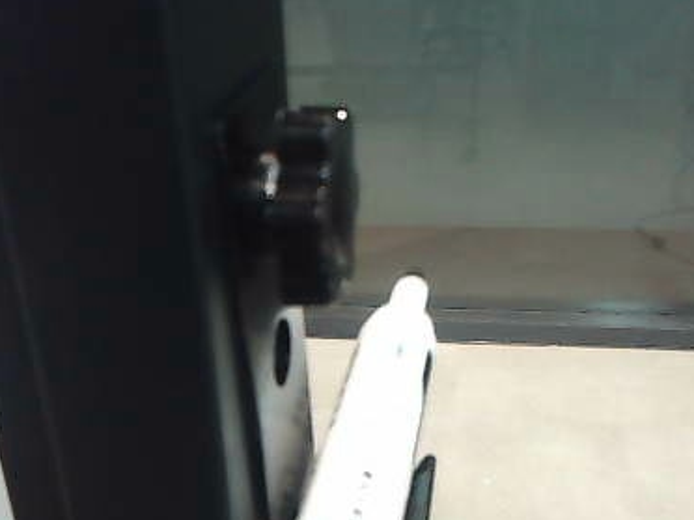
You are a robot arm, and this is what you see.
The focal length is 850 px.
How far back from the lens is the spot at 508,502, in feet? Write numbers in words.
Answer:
four feet
